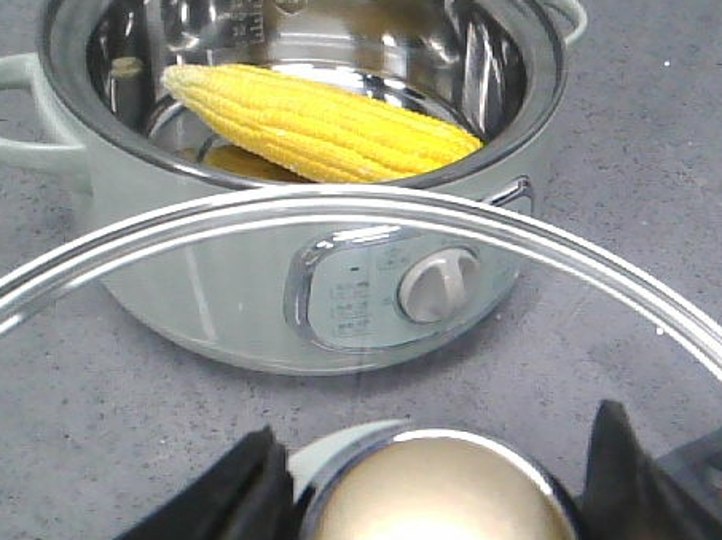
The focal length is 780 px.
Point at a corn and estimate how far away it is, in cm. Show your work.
Position in the image: (324, 133)
Endpoints: (301, 175), (329, 85)
Apparent size = √((329 - 301)² + (175 - 85)²) = 94 px
True size ≈ 4.8 cm
Distance = focal length · true size / apparent size = 780 · 4.8 / 94 = 39.8 cm
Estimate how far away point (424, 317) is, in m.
0.355
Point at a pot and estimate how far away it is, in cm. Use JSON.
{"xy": [463, 48], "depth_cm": 44.7}
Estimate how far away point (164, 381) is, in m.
0.390
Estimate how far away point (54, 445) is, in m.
0.360
